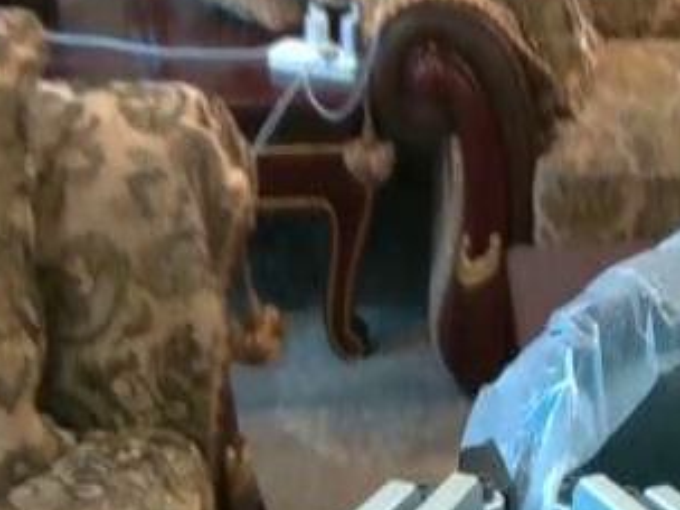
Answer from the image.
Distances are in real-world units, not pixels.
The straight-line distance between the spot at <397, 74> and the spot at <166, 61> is 2 feet.
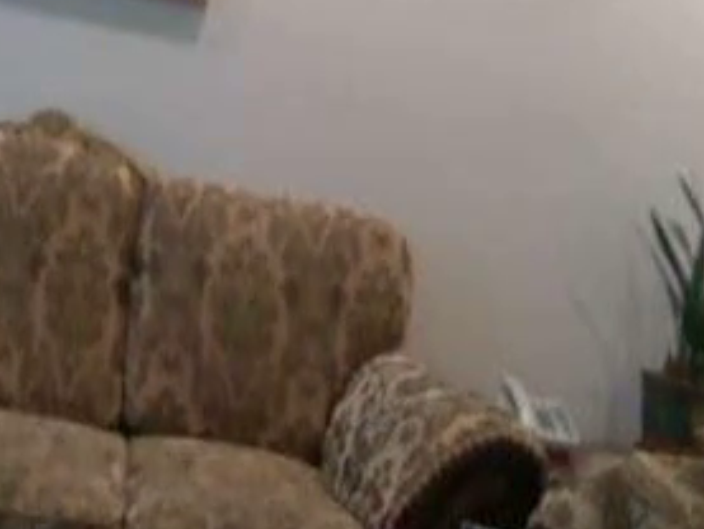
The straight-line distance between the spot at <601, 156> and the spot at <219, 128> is 4 feet.
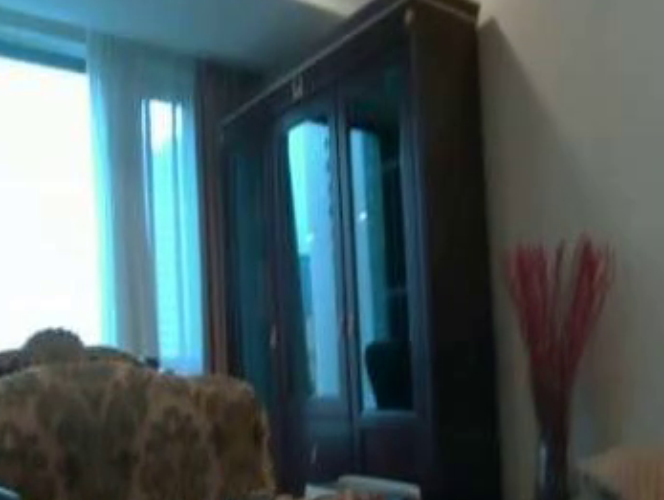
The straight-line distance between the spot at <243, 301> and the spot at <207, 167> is 2 feet.
